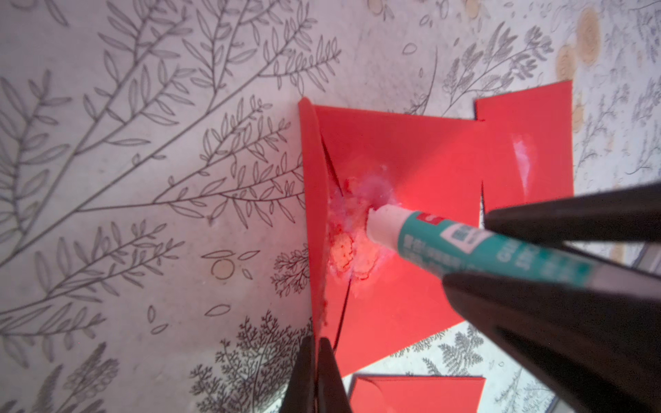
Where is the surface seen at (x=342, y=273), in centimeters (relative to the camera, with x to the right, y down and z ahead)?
(0.8, 2.2, 9.4)

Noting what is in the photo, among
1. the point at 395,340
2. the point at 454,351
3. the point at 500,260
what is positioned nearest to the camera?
the point at 500,260

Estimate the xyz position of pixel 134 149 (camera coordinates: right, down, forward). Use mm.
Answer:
(-54, -18, 66)

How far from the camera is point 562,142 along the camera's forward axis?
0.15 metres

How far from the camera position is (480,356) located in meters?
0.15

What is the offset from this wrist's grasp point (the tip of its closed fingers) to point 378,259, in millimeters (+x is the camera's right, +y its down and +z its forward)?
(24, -32, 5)

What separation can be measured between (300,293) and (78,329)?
0.07m

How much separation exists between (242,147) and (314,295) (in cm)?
5.8

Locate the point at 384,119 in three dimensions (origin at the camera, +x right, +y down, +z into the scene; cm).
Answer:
(2.6, -3.8, 9.7)

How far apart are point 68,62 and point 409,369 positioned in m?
0.17

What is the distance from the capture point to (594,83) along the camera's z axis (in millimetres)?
164

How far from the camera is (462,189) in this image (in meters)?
0.12

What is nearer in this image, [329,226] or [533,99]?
[329,226]

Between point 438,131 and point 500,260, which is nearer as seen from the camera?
point 500,260

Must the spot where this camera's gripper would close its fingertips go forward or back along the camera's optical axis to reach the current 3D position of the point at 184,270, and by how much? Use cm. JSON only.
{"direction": "back", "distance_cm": 2.1}

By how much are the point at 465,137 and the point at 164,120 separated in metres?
0.13

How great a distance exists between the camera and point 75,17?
6.0 cm

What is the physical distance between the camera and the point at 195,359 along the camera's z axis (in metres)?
0.08

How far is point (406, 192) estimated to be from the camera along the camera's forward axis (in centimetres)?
10.5

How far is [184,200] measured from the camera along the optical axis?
7.2 centimetres

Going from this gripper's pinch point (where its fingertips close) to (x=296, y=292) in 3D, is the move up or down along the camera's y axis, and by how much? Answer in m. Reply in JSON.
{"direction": "up", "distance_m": 0.022}

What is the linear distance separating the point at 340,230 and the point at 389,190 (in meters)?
0.03

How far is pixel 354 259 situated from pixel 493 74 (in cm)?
12.3

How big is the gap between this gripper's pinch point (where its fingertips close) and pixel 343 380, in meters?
0.02

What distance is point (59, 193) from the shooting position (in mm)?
61

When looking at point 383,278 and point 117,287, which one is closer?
point 117,287

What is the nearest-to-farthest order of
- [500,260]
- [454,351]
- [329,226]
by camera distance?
1. [500,260]
2. [329,226]
3. [454,351]
